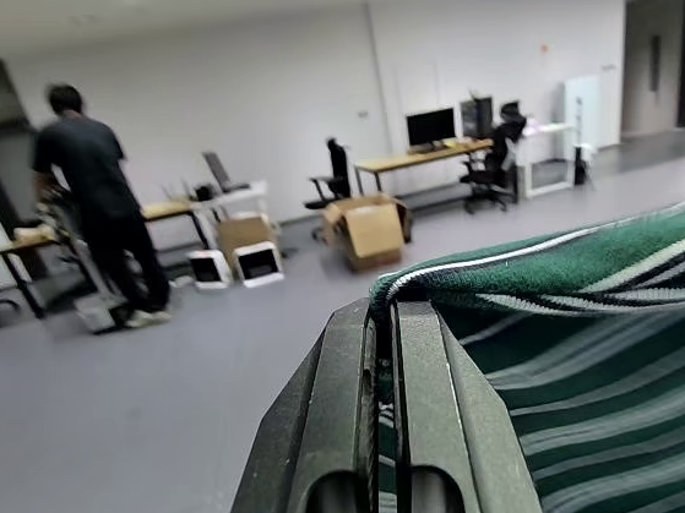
> Does the camera see the T-shirt at pixel [593, 344] at a greater distance than the spot at [268, 429]?
Yes.
> Find out if the spot at [353, 407] is farther than 0.095 m from the camera
No.
> Which one is less deep in the scene, the spot at [641, 429] or the spot at [462, 403]?
The spot at [462, 403].
> Please report the distance between the lens and the spot at [466, 367].
0.066 m.
> What is the true 3D distance from the spot at [641, 429] to the T-shirt at pixel [593, 344]?
0.059 m.
> From the camera, how far is the spot at [317, 350]?
0.073 m.
> I want to know how far the spot at [439, 385] is from the spot at [353, 407].
0.016 m.
